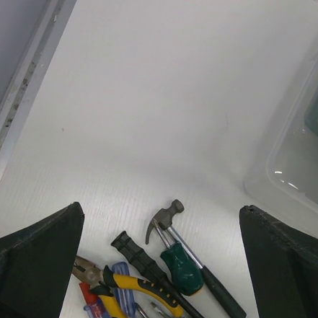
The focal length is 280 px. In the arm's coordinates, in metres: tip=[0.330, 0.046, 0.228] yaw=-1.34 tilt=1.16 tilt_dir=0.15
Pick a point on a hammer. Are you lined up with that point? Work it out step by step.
Hammer: at (171, 215)
Where the gripper would land, going straight down: (138, 237)
Offset right in the image: about 0.039 m
Offset up in the image: about 0.027 m
Image right, in the arm's axes = (cos(yaw), sin(yaw)) = (cos(-1.34), sin(-1.34)) = (0.229, -0.973)
Image up, in the arm's axes = (-sin(yaw), cos(yaw)) = (0.973, 0.229)
Move = offset right * image right + offset up * image up = 0.039 * (0.229, -0.973) + 0.027 * (0.973, 0.229) = (0.035, -0.032) m
New position = tip + move = (0.330, 0.046) + (0.035, -0.032) = (0.365, 0.014) m
Length of the move = sqrt(0.035^2 + (-0.032)^2) = 0.047 m
Lined up (within 0.02 m)? 0.047 >= 0.02, so no
